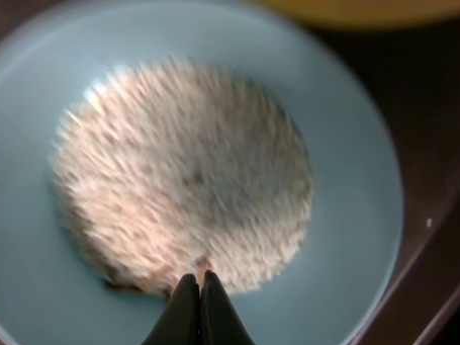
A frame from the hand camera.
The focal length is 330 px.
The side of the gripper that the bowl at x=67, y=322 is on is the left.
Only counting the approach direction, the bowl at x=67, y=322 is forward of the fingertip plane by 1.9 cm.
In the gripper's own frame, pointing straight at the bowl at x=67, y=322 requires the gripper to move down.
